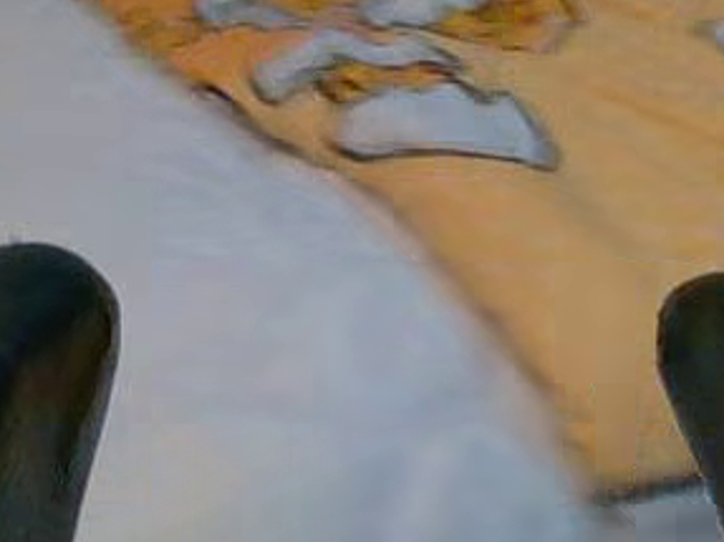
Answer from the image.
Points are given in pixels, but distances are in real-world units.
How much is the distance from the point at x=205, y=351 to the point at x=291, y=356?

Close to 3.8cm.

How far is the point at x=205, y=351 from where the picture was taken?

Somewhere near 45.1cm.

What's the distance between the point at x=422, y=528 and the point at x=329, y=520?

My estimate is 3.4cm.

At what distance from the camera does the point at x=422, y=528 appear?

The depth is 38.1cm.

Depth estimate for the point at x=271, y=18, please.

Its depth is about 77.8cm.

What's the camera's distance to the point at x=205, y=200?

57.0cm or so.

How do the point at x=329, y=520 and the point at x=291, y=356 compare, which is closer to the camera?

Closer: the point at x=329, y=520

